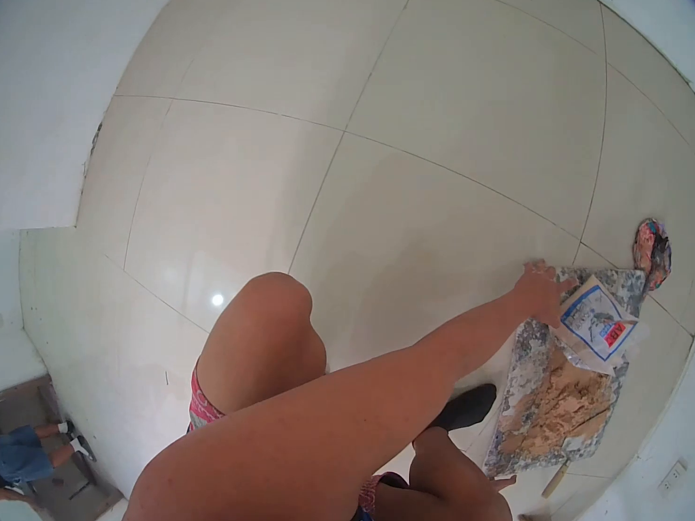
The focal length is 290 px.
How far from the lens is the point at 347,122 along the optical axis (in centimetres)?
59.2

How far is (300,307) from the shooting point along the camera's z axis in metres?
0.345

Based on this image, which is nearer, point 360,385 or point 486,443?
point 360,385

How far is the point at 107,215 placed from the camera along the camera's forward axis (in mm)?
765

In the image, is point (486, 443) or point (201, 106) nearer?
point (486, 443)

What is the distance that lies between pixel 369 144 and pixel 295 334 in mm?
446

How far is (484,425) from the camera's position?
576mm

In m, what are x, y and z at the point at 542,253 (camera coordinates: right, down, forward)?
(0.466, -0.021, 0.577)

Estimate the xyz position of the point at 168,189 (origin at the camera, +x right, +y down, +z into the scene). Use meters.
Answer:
(-0.509, -0.208, 0.698)

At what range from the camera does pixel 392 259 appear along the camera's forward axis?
0.610 meters

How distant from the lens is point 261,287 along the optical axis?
0.333 m

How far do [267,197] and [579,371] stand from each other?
889 mm

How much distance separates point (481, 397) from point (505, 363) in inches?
3.78

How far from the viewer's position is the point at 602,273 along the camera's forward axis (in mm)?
488

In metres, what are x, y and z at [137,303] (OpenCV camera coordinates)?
(-0.692, 0.134, 0.762)

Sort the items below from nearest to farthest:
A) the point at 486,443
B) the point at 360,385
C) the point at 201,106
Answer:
the point at 360,385 < the point at 486,443 < the point at 201,106

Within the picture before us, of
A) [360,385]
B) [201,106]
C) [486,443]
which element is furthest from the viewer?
[201,106]

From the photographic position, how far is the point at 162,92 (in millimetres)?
687

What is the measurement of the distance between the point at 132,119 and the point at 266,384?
1.030 metres

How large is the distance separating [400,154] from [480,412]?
611 millimetres

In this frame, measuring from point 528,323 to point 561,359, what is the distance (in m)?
0.148

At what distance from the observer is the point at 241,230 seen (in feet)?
2.206
